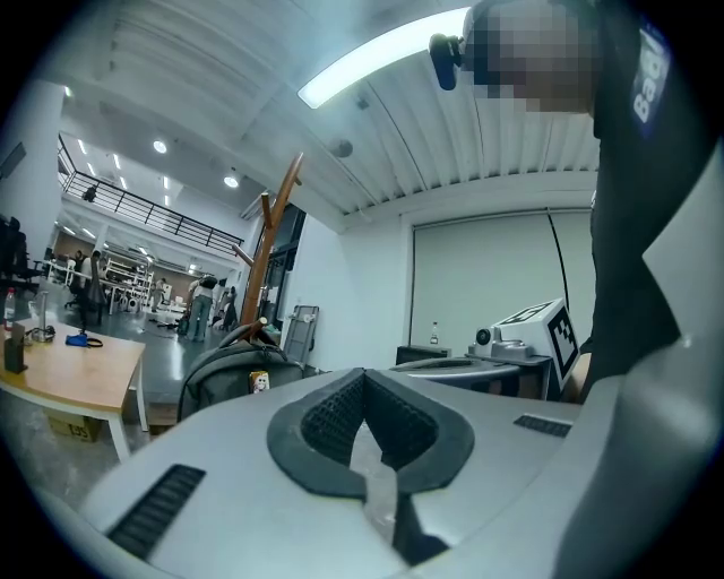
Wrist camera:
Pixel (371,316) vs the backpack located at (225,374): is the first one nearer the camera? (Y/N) N
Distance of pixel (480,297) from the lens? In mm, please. approximately 1642 mm
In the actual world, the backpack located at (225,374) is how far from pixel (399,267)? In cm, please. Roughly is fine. approximately 201 cm
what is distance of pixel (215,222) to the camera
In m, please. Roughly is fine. approximately 4.19 m
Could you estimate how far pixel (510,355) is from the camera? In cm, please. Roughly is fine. approximately 11 cm
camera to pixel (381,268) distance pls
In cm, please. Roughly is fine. approximately 219 cm
